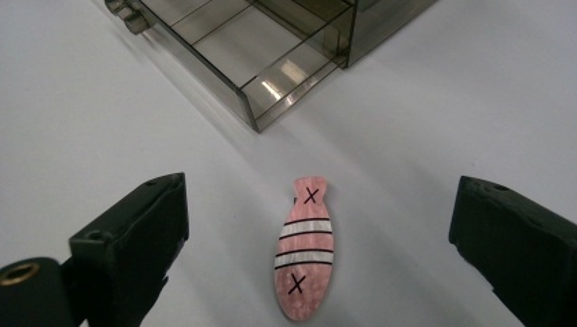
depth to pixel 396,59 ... 17.0 cm
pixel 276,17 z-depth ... 18.7 cm
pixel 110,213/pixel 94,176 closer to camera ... pixel 110,213
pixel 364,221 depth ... 12.7 cm
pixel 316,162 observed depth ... 14.2 cm
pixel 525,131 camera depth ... 14.4 cm
